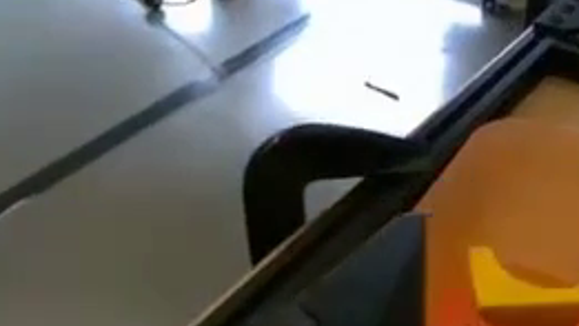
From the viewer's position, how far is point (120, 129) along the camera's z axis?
193.7 centimetres

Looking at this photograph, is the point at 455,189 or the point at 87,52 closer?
the point at 455,189

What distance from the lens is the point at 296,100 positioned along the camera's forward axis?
6.567ft

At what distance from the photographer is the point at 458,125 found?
349mm

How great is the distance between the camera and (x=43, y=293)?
150.3cm

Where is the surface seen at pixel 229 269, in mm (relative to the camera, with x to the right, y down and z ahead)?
(-111, 212, 1506)

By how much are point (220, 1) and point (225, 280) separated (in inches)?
51.58

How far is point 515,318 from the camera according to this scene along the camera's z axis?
0.234m

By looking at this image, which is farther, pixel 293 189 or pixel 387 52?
pixel 387 52

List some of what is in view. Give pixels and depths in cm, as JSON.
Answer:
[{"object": "yellow arch", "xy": [555, 293], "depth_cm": 24.0}]

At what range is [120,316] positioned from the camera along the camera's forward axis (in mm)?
1439

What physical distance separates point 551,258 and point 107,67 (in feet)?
6.794

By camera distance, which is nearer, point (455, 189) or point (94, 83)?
point (455, 189)

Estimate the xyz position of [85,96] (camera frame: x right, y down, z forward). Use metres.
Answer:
(-0.534, -0.182, 2.081)

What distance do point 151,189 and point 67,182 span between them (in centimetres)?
19.9

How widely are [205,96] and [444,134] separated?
1732mm

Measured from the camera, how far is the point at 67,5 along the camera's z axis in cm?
255.8

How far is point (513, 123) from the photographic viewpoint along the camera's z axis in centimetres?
29.0
